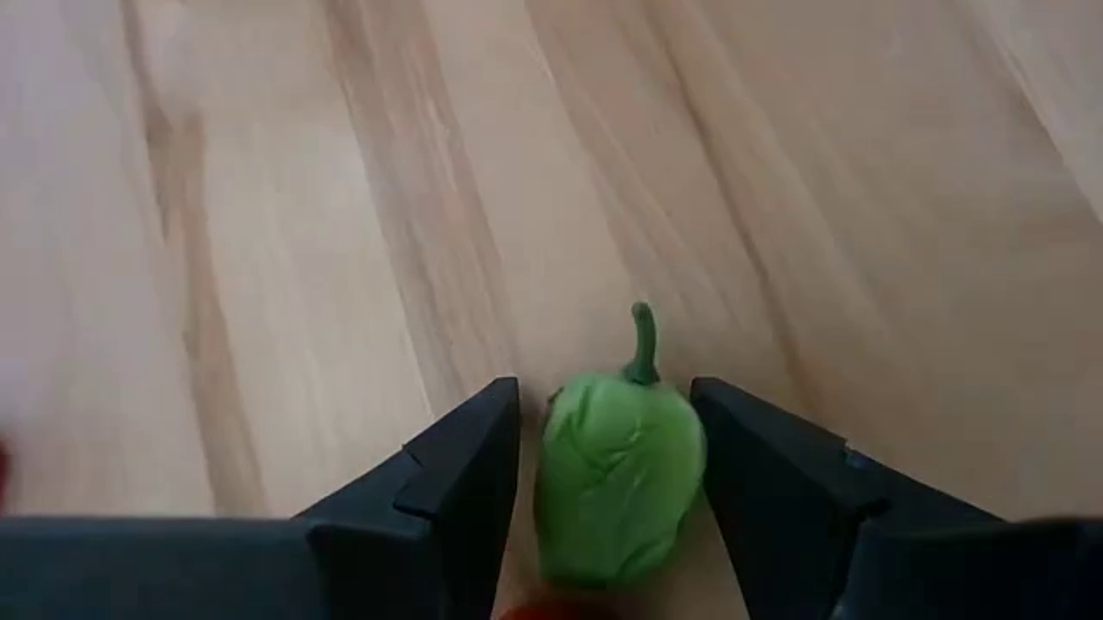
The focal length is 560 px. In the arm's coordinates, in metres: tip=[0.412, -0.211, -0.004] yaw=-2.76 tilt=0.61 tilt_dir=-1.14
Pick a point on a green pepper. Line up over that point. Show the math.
Green pepper: at (623, 448)
Spot straight below the gripper: (607, 413)
Error right in the picture ≈ 0.001 m
Error up in the picture ≈ -0.008 m
Picture right, in the arm's axes = (cos(yaw), sin(yaw)) = (cos(-2.76), sin(-2.76)) = (-0.928, -0.372)
Picture up, in the arm's axes = (-sin(yaw), cos(yaw)) = (0.372, -0.928)
Move = error right * picture right + error up * picture up = 0.001 * (-0.928, -0.372) + (-0.008) * (0.372, -0.928) = (-0.004, 0.007) m
New position = tip + move = (0.412, -0.211) + (-0.004, 0.007) = (0.408, -0.204) m
Length of the move = sqrt((-0.004)^2 + 0.007^2) = 0.008 m
Lined up already (within 0.02 m)? 0.008 < 0.02, so yes
